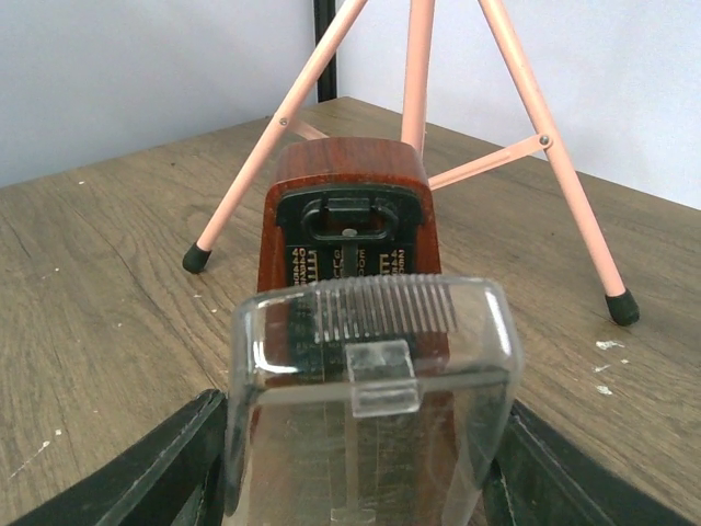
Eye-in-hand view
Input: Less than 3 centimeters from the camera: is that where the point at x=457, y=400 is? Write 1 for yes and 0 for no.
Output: 0
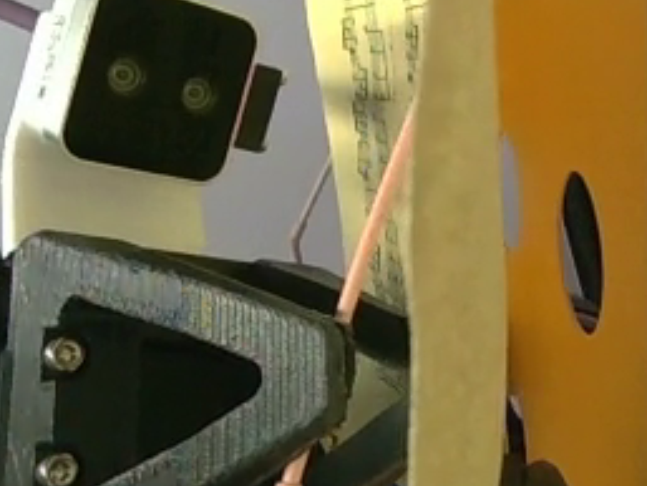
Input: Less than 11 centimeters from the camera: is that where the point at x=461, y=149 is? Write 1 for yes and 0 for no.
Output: 1
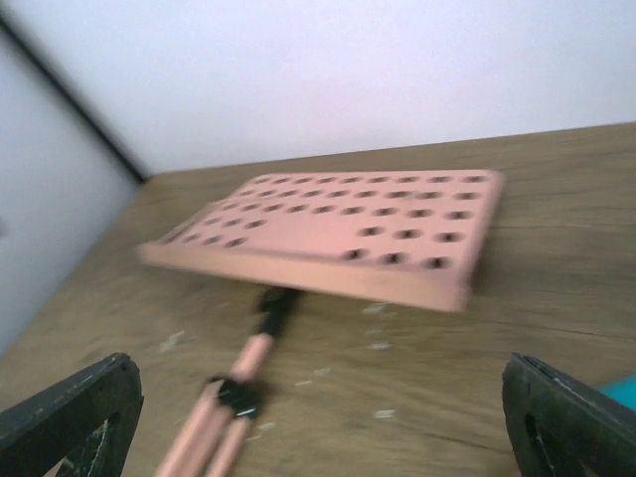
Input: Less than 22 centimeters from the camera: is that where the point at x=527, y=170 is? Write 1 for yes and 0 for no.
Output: 0
